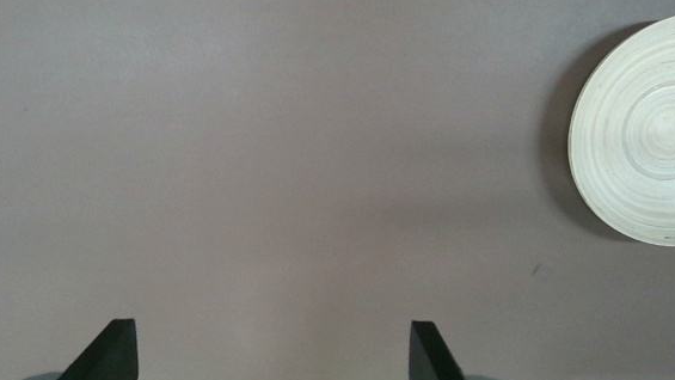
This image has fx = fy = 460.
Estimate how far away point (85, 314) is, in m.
0.688
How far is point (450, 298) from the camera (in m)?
0.675
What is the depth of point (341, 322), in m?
0.684
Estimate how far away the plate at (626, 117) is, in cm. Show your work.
True size ≈ 25.1 cm
Opposite edges: (624, 42), (624, 233)
Apparent size = 233 - 42 = 191 px
Distance = focal length * true size / apparent size = 460 * 25.1 / 191 = 60.5 cm
